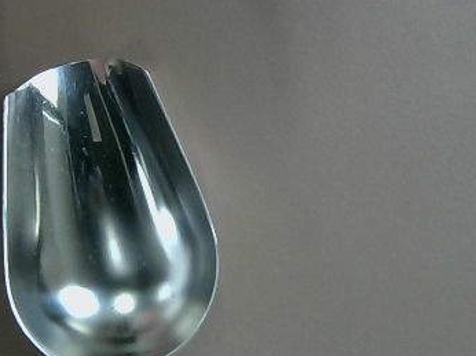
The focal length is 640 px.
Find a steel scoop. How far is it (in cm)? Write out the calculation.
Position in the image: (112, 254)
Edge pixels: (6, 270), (216, 270)
Size in pixels = 216 - 6 = 210 px
Actual size ≈ 9.8 cm
Distance from the camera = focal length × actual size / size in pixels = 640 × 9.8 / 210 = 29.9 cm
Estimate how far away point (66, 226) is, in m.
0.31
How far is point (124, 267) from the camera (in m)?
0.31
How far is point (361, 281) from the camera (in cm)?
34.2
